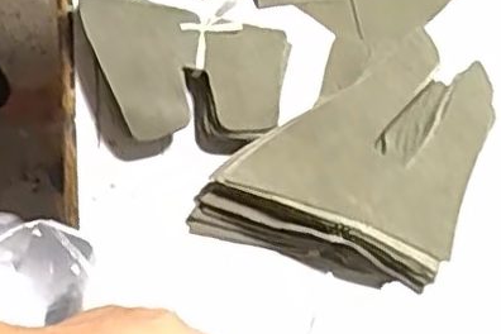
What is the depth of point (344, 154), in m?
0.532
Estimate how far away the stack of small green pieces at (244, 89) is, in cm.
57.7
